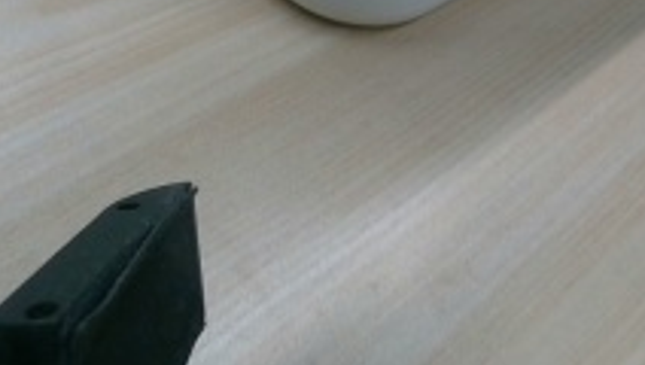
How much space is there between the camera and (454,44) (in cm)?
19.1

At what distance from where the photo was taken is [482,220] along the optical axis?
159 millimetres

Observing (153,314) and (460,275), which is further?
(460,275)

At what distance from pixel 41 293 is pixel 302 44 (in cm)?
12.7

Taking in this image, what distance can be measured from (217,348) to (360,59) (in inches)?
3.49

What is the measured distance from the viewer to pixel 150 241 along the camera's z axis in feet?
0.263

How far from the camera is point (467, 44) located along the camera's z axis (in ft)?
0.628

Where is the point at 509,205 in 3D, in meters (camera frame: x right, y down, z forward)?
(0.047, 0.006, 0.162)

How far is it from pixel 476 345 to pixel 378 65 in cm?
8.2

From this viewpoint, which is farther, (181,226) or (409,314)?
(409,314)

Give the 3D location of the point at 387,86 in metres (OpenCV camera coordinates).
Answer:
(0.018, -0.026, 0.179)

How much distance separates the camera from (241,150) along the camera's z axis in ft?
0.532

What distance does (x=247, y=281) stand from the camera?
0.144 meters

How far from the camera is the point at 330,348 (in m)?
0.138

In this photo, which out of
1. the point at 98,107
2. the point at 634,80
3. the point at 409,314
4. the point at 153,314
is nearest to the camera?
the point at 153,314

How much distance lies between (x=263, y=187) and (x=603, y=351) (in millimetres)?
87

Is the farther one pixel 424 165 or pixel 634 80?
pixel 634 80

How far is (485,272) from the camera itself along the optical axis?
15.1 centimetres

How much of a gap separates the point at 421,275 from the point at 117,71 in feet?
0.299

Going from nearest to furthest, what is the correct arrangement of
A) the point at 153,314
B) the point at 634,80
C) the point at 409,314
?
the point at 153,314 → the point at 409,314 → the point at 634,80

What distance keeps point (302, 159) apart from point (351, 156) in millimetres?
12

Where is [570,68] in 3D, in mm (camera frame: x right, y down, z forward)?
(75, -34, 191)

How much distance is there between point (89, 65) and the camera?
0.560 feet
